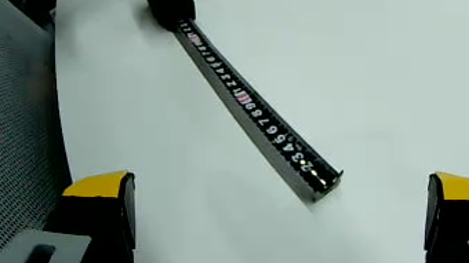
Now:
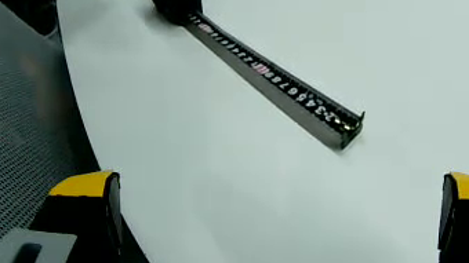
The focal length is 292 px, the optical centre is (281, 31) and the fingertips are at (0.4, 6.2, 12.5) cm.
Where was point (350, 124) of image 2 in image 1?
[327, 179]
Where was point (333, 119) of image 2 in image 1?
[309, 169]
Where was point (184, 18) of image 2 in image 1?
[174, 24]
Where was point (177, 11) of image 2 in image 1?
[167, 17]
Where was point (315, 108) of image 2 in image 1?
[292, 153]
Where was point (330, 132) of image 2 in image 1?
[303, 185]
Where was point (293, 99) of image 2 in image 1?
[270, 140]
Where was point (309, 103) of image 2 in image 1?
[287, 147]
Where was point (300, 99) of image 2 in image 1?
[277, 141]
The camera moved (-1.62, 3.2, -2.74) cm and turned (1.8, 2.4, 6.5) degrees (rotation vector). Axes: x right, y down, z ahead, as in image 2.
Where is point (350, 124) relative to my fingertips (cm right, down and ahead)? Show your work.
Same point in image 1: (327, 179)
Lens distortion: too large to triangulate
Depth by eye ~ 19.7 cm
Right of the camera ~ 4.9 cm
Down from the camera ~ 6.6 cm
From the fingertips = (right, down, depth) - fingertips = (4.9, 6.6, 19.7) - (0.4, 6.2, 12.5) = (4.5, 0.4, 7.2) cm
Between the fingers? no
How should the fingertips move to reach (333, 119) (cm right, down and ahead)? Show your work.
Same point in image 1: (309, 169)
Lens distortion: too large to triangulate
Depth by eye ~ 20.4 cm
Right of the camera ~ 3.7 cm
Down from the camera ~ 6.4 cm
From the fingertips = (right, down, depth) - fingertips = (3.7, 6.4, 20.4) - (0.4, 6.2, 12.5) = (3.3, 0.2, 7.9) cm
Between the fingers? no
